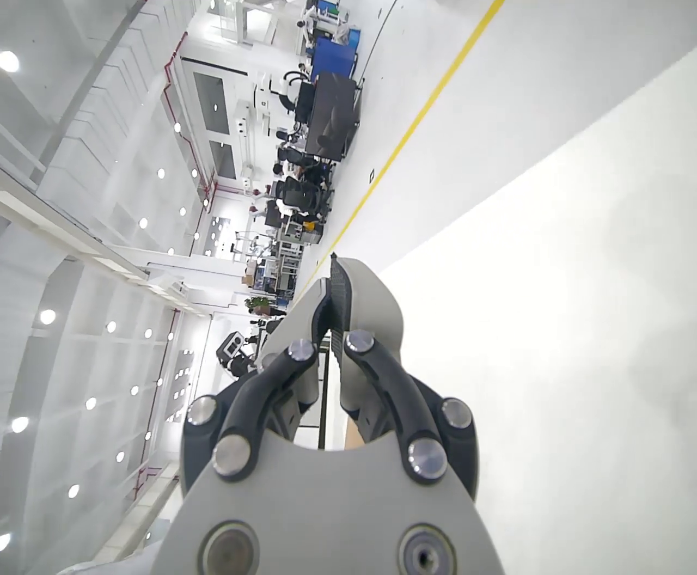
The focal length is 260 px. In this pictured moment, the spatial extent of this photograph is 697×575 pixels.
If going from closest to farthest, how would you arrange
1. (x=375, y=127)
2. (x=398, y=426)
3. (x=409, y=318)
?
(x=398, y=426), (x=409, y=318), (x=375, y=127)

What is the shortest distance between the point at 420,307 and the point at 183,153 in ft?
23.686

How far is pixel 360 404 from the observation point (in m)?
0.088

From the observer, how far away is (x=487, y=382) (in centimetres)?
26.9

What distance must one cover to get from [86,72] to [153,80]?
1046 mm

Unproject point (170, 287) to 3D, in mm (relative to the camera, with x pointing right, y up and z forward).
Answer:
(-3642, -277, 5194)

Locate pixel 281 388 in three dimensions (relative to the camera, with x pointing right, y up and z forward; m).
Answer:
(-0.018, -0.032, 0.071)

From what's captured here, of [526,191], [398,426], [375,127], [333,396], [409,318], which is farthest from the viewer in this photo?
[375,127]

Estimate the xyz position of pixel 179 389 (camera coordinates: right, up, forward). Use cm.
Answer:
(-395.5, -272.9, 587.6)

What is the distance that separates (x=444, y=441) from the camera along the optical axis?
6.3cm

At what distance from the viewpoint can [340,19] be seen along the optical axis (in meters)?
3.454

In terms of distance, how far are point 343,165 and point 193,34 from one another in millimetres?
4455

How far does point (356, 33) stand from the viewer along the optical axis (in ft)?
10.946

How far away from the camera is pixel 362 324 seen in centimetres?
9.2

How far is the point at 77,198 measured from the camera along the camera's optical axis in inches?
137.16

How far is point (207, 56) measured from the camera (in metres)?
4.810

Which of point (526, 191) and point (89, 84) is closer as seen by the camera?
point (526, 191)

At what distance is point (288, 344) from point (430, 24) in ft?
8.967

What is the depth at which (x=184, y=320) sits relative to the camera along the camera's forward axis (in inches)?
245.39

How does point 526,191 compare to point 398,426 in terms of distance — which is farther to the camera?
point 526,191

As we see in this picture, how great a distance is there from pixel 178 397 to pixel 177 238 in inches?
148.22

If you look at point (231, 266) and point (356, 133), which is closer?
point (356, 133)

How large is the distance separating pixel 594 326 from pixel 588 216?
0.281 ft
